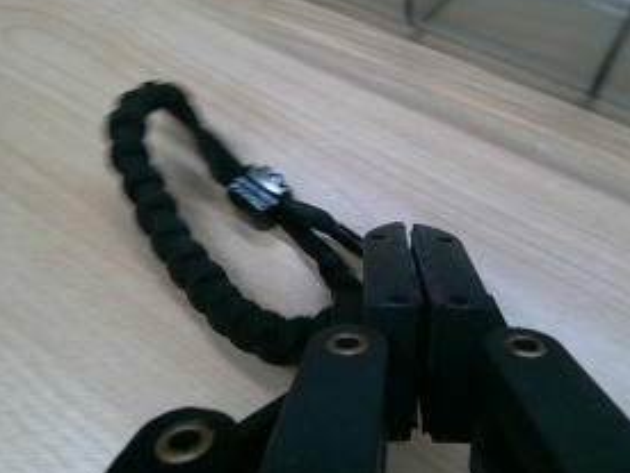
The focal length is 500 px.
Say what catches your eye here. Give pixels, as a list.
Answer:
- black bracelet [183,243]

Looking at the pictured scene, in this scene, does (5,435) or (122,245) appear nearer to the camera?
(5,435)

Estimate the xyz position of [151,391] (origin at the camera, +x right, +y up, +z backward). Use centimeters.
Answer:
(-3.5, -3.4, -11.1)

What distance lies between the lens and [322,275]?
0.394 feet

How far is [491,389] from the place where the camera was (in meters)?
0.06

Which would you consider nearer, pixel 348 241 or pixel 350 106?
pixel 348 241

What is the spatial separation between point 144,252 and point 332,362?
7.9 centimetres

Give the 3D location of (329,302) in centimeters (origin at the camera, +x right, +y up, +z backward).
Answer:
(0.4, -1.6, -11.6)

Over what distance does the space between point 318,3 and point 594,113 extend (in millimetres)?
99

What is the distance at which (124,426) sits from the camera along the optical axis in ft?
0.35

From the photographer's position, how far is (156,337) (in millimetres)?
118

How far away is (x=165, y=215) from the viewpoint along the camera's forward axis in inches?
4.95

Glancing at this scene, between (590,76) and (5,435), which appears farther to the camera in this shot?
(590,76)

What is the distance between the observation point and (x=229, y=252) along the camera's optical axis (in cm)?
12.7

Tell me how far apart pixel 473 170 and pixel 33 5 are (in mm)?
168

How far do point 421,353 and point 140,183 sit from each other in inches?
3.22

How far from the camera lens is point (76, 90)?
0.540 feet

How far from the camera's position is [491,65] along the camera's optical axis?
5.97 inches
